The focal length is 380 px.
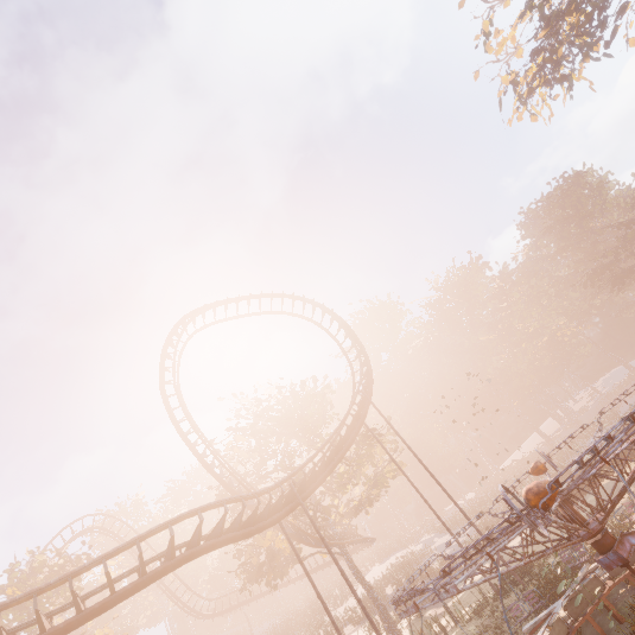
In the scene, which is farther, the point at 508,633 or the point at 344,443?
the point at 344,443

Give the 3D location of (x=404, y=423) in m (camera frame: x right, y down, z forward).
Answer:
(15.57, 19.13, 69.52)

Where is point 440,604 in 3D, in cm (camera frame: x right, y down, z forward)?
(864, 2021, 2738)

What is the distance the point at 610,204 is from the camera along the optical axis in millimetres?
54459

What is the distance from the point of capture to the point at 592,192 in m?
55.3

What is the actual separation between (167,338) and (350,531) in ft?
82.6

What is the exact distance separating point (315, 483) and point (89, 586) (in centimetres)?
6499

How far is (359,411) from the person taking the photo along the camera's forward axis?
22730mm

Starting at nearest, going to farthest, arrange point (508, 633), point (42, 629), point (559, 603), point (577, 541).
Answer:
point (577, 541)
point (42, 629)
point (559, 603)
point (508, 633)

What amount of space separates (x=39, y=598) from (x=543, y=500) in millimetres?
31896

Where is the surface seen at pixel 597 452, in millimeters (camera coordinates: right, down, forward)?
(4439, 2152, 6213)

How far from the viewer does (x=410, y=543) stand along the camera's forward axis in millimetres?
52037

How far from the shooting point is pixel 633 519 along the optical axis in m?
12.5

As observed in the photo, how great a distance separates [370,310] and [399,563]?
45.2m

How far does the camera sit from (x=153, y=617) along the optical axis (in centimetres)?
6544

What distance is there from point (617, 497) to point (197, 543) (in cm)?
1227

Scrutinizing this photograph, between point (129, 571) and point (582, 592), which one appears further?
point (129, 571)

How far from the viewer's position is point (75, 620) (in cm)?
1088

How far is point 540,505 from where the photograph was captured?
616 cm

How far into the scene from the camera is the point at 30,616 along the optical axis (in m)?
24.2

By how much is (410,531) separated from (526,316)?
134ft

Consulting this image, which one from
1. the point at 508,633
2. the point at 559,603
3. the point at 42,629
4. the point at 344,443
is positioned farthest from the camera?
the point at 344,443
